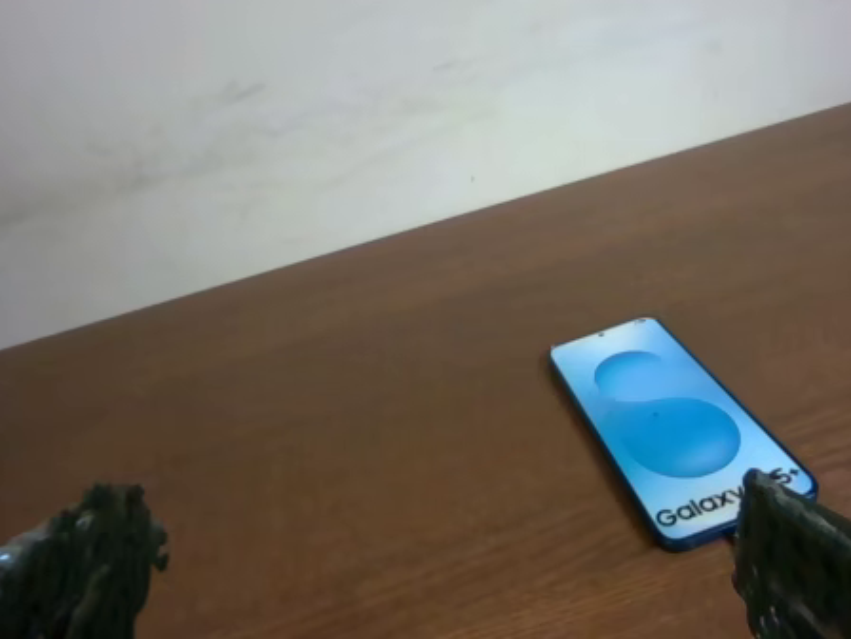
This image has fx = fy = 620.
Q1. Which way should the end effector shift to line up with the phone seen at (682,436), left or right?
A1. right

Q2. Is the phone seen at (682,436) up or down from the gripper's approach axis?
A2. down

